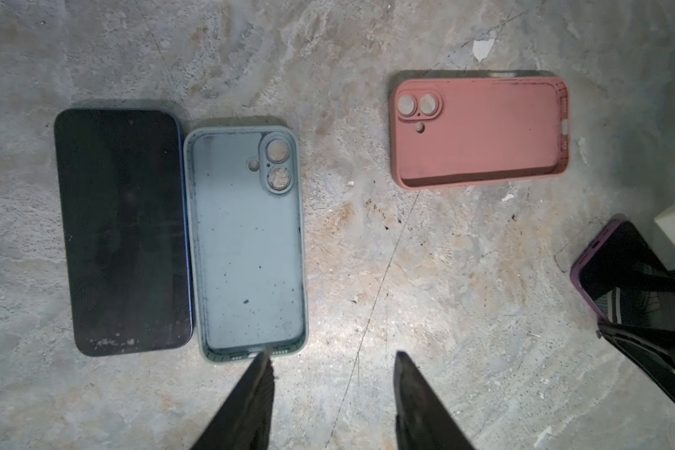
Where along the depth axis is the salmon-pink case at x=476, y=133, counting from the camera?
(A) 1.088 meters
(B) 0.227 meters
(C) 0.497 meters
(B)

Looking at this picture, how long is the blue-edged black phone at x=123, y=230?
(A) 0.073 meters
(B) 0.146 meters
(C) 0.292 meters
(B)

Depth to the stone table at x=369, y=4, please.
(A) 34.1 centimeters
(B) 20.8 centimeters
(B)

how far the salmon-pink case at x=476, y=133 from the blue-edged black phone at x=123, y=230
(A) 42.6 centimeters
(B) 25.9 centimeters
(B)

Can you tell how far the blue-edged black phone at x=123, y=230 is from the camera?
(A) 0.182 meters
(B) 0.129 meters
(A)

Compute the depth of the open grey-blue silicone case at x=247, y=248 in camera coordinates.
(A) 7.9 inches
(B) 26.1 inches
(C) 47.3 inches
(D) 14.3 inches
(A)

